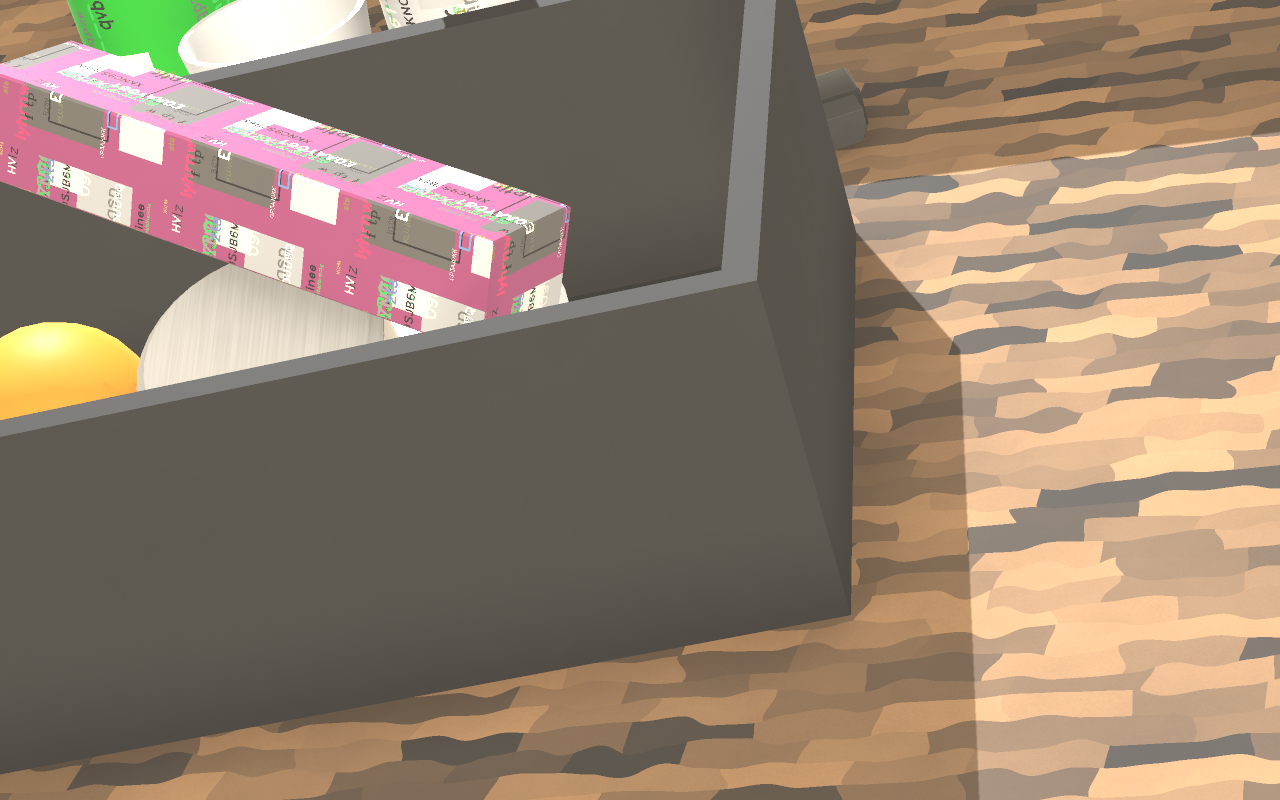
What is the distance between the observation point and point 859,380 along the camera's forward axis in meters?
1.162

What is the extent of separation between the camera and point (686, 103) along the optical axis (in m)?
1.226

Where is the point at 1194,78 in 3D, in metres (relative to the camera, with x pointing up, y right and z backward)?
(0.124, 0.214, -1.298)

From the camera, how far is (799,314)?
1.057 meters

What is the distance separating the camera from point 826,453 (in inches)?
41.52

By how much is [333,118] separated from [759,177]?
0.252m

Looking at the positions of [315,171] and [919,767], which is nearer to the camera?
[919,767]

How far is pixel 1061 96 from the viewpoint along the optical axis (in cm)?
131.5

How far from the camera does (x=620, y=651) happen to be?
41.27 inches

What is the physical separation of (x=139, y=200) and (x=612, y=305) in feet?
0.633

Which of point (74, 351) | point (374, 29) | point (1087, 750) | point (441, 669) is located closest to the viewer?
point (1087, 750)

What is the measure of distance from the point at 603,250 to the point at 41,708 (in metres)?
0.300

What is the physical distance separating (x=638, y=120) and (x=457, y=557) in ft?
0.834

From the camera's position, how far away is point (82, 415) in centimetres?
102.1

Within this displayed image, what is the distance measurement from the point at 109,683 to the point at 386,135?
0.267 m

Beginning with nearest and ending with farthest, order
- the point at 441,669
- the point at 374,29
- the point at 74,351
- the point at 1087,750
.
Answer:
the point at 1087,750 < the point at 441,669 < the point at 74,351 < the point at 374,29

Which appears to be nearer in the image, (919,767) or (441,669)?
(919,767)

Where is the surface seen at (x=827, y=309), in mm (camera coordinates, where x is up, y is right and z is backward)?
(30, 63, -1129)

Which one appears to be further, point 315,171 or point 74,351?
point 74,351

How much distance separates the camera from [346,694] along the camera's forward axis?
106.3 cm

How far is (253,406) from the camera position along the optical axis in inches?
39.84

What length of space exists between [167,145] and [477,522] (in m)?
0.168

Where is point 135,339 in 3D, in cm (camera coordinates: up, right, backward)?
(2.3, -19.4, -129.1)
